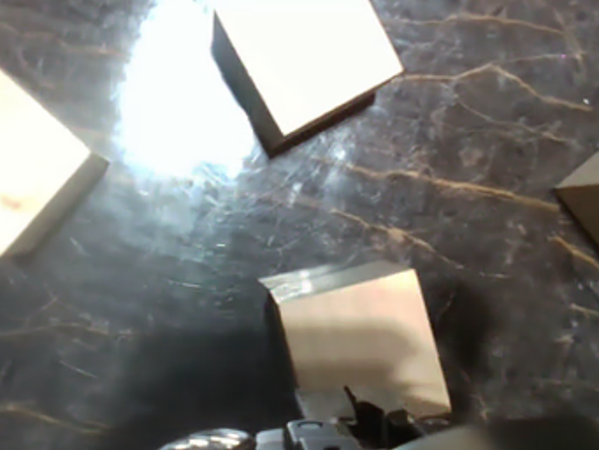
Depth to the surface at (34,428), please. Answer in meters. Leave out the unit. 0.31
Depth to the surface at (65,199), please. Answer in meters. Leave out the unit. 0.29
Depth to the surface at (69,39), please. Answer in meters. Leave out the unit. 0.31
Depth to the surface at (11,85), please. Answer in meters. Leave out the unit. 0.26
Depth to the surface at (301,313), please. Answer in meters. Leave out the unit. 0.27
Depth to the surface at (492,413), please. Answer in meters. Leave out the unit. 0.33
